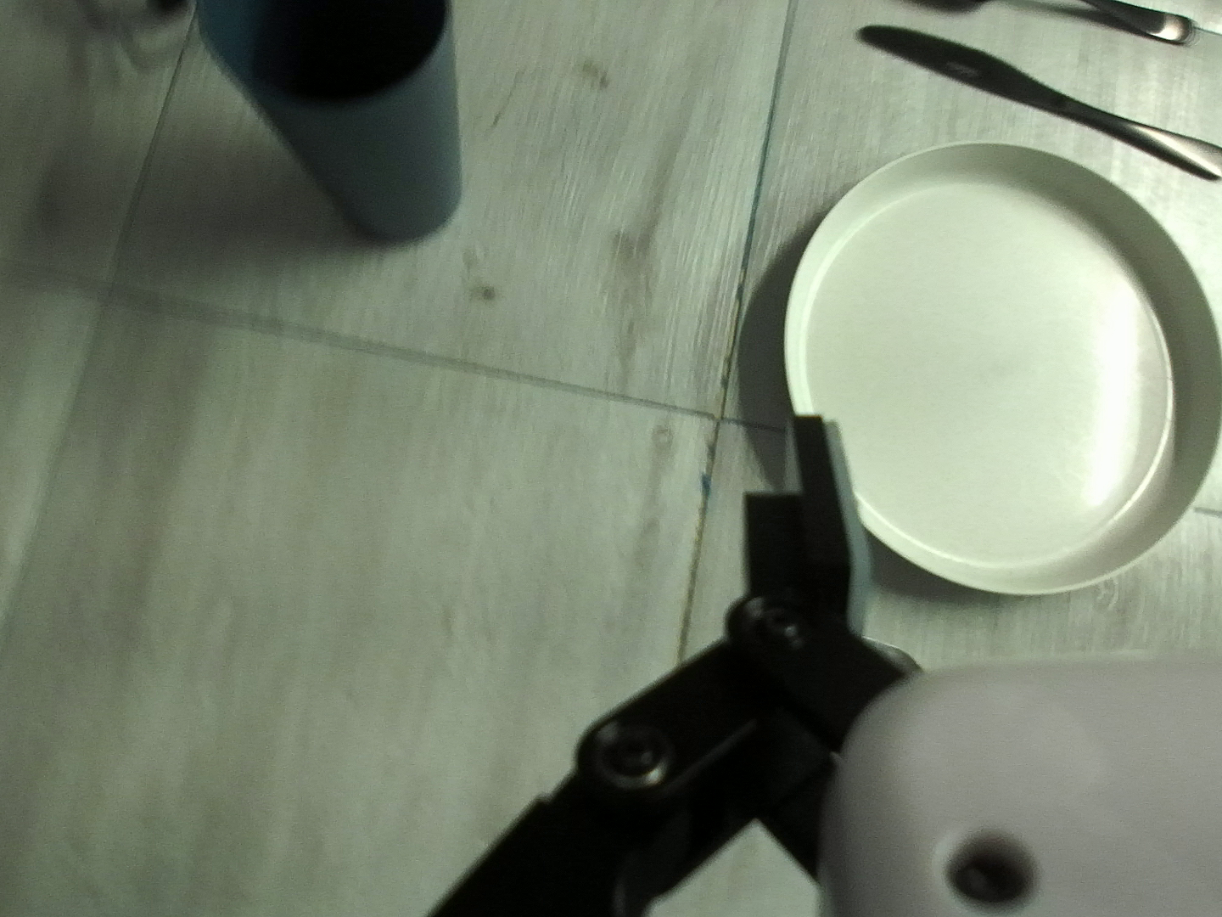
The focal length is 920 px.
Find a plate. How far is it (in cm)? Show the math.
Pixel: (1000, 335)
Edge pixels: (888, 165), (1128, 563)
Size in pixels = √((1128 - 888)² + (563 - 165)²) = 465 px
True size ≈ 25.0 cm
Depth = focal length × true size / size in pixels = 920 × 25.0 / 465 = 49.5 cm
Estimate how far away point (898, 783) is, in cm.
7.2
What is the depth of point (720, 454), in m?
0.48
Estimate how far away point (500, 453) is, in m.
0.46
